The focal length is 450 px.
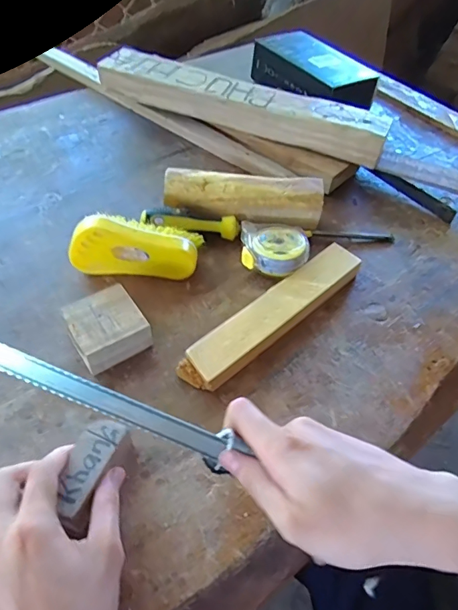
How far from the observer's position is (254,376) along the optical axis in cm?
40.5

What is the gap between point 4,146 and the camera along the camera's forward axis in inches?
23.38

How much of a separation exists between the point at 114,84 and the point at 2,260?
0.312 m

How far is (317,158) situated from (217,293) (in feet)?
0.774

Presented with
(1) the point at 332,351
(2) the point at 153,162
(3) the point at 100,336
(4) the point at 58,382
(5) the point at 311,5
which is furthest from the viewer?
(5) the point at 311,5

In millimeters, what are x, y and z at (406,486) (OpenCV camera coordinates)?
(99, 101, 253)

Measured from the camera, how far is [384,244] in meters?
0.527

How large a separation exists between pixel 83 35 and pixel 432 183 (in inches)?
32.62

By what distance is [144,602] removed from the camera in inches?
11.57

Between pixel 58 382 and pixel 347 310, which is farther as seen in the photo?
pixel 347 310

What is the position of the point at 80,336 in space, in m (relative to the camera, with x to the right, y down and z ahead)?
(-0.126, 0.027, 0.384)

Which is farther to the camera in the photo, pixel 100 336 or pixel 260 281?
pixel 260 281

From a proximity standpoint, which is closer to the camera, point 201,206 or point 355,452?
point 355,452

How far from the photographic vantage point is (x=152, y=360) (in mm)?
411

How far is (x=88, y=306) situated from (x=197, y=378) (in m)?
0.116

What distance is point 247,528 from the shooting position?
327 mm

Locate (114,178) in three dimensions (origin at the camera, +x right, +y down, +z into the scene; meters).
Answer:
(-0.145, -0.161, 0.574)

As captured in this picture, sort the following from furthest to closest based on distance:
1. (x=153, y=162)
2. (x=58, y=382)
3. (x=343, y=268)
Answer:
1. (x=153, y=162)
2. (x=343, y=268)
3. (x=58, y=382)

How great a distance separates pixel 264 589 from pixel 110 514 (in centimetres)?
12.6

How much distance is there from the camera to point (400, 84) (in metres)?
0.788

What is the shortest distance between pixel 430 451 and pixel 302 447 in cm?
96.8

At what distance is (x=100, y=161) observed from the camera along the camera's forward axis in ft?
1.939

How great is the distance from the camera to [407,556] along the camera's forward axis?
24.7 centimetres
